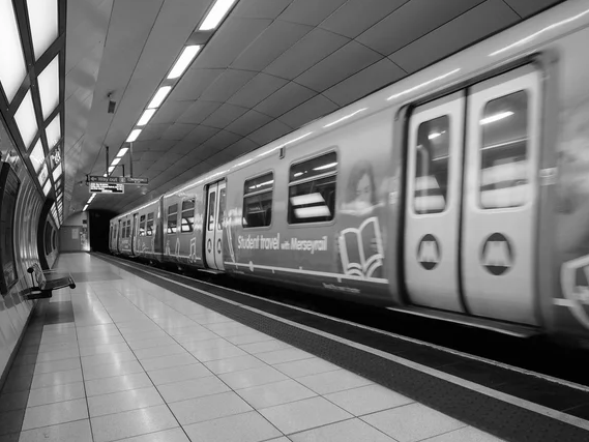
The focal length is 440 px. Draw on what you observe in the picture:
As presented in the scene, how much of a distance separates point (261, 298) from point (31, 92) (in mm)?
4762

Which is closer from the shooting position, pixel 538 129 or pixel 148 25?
pixel 538 129

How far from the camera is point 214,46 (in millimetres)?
8579

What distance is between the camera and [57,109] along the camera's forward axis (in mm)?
8010

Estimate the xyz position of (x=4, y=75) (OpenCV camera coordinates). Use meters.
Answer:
(-2.88, -1.45, 4.39)

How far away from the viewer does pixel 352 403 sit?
3.09 metres

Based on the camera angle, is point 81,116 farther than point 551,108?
Yes

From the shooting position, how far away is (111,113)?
10.7 m

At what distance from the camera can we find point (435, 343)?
4.74 meters

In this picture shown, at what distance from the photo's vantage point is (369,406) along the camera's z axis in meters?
3.03

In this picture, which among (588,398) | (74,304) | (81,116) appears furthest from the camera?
(81,116)

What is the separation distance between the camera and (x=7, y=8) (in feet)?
12.6

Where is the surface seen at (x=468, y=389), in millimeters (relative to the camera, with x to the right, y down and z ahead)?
(1266, 1227, 3188)

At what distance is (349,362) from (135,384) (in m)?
1.82

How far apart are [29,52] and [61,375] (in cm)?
340

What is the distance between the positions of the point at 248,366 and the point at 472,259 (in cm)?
215

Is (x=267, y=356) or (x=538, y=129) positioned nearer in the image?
(x=538, y=129)

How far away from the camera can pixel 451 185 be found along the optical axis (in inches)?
150

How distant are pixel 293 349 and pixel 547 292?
2.44 metres

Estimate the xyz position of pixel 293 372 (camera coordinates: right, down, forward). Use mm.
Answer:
(-8, 1301, 3793)

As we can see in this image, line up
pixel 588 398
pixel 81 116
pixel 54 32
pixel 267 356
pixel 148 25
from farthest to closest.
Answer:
pixel 81 116 > pixel 148 25 > pixel 54 32 > pixel 267 356 > pixel 588 398

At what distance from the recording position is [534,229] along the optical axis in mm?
3099

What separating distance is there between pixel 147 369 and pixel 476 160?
11.2ft
